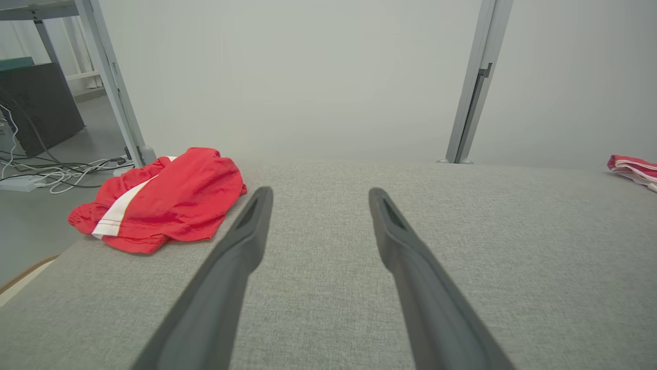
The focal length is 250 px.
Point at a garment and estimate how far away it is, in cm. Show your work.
Position in the image: (167, 202)
Endpoints: (79, 231), (242, 180)
Size in pixels = √((242 - 79)² + (231 - 180)²) = 171 px
Actual size ≈ 19.8 cm
Depth = focal length × actual size / size in pixels = 250 × 19.8 / 171 = 28.9 cm
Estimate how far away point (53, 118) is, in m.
1.402
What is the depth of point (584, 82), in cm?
58.5
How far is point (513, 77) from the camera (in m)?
0.602
